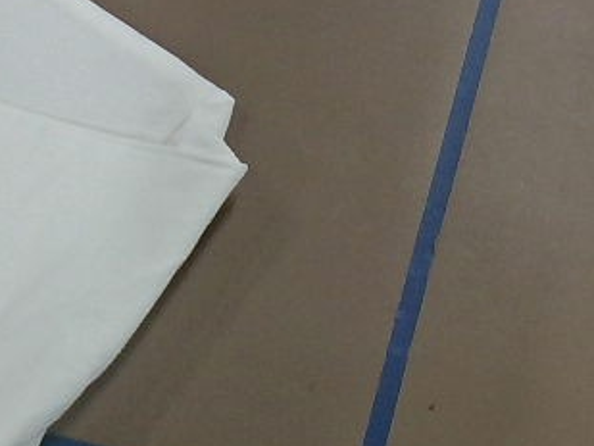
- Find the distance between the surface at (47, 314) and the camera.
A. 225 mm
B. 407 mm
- B
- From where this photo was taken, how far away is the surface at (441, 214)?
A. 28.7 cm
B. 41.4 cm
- B
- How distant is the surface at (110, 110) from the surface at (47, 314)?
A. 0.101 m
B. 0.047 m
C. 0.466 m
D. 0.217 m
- A
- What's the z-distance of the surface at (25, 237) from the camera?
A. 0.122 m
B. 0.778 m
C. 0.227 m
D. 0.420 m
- D
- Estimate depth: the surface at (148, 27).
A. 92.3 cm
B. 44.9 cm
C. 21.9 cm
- B
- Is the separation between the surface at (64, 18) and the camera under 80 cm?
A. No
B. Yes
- B
